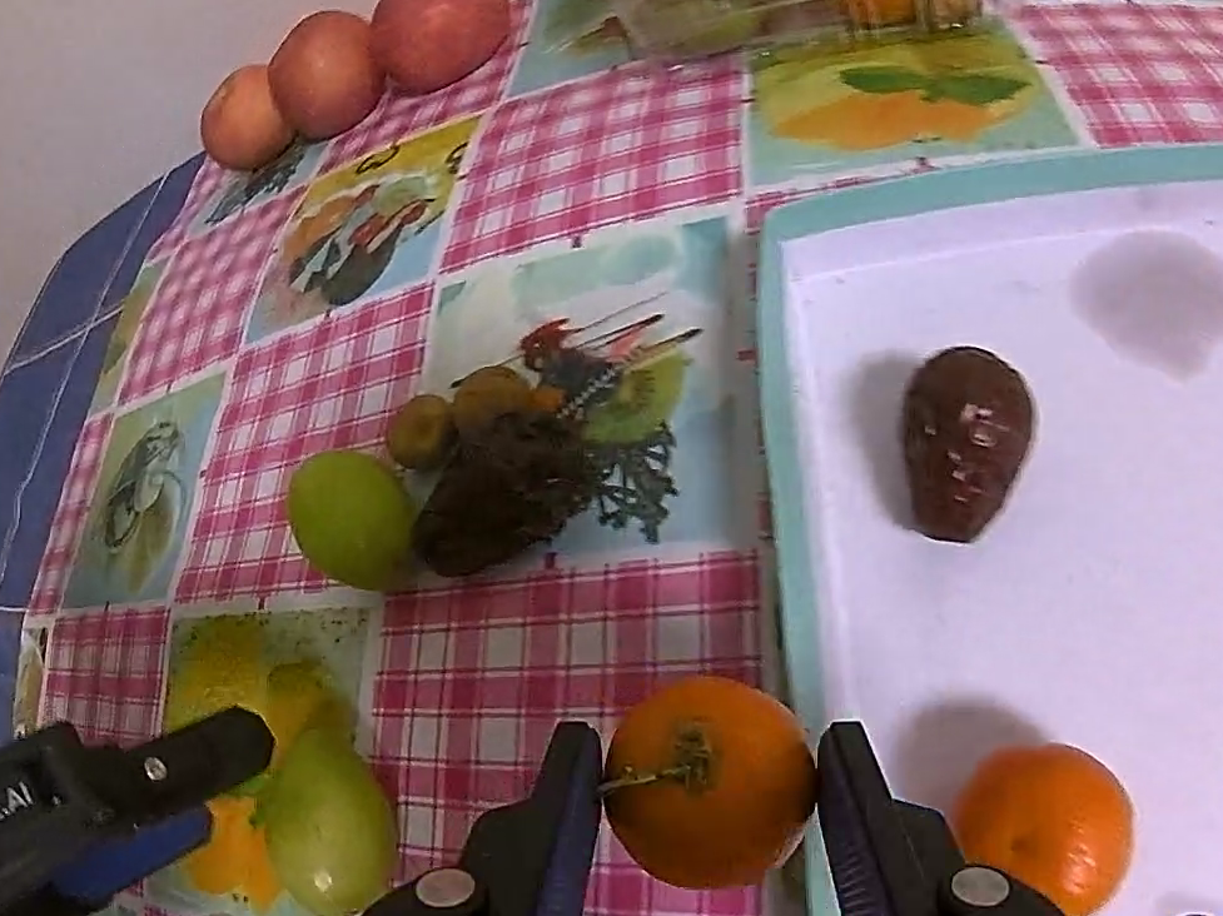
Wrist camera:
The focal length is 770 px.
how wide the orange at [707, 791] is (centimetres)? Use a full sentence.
The physical width of the orange at [707, 791] comes out to 3.4cm.
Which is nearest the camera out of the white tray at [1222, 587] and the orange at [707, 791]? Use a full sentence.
Out of the white tray at [1222, 587] and the orange at [707, 791], closest to the camera is the orange.
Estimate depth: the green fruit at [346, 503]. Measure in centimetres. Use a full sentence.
The distance from the camera to the green fruit at [346, 503] is 21.2cm.
